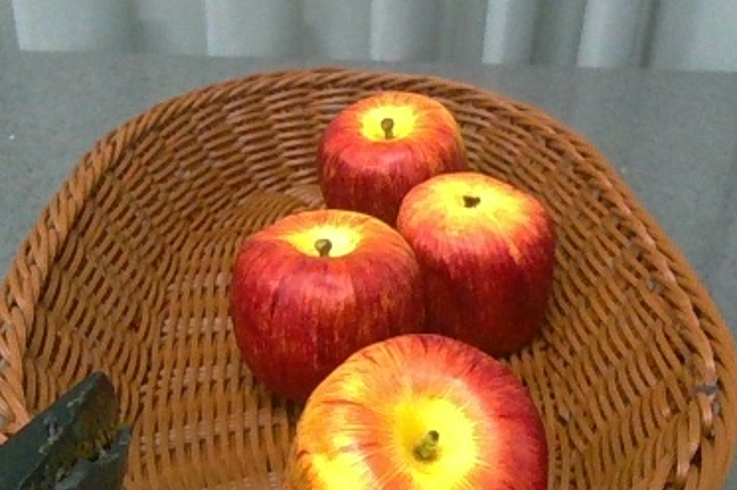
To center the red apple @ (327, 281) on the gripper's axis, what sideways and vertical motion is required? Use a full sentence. The sideways and vertical offset from the gripper's axis to the red apple @ (327, 281) is 2.0 centimeters to the left and 7.8 centimeters down.
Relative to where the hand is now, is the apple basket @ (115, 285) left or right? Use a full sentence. With respect to the fingers, the apple basket @ (115, 285) is located on the left.
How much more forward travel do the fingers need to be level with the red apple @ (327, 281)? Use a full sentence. In the gripper's forward direction, the gap from the tips to the red apple @ (327, 281) measures 13.7 centimeters.
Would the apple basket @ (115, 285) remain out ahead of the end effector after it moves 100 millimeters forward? yes
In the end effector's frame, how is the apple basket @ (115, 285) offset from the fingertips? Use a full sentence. The TCP reaches the apple basket @ (115, 285) after a tool-frame translation of 11.0 centimeters to the left, 11.5 centimeters down and 18.9 centimeters forward.
